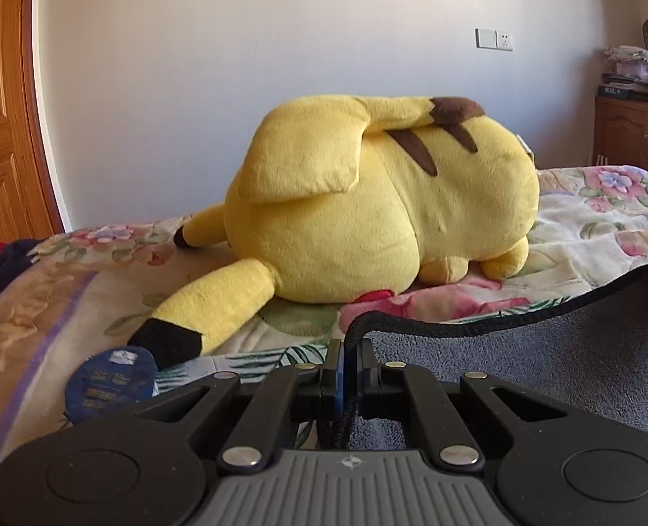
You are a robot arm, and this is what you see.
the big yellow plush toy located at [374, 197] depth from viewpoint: 366 mm
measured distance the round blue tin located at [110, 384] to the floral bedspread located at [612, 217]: 765 mm
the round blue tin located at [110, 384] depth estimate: 189 mm
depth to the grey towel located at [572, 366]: 174 mm
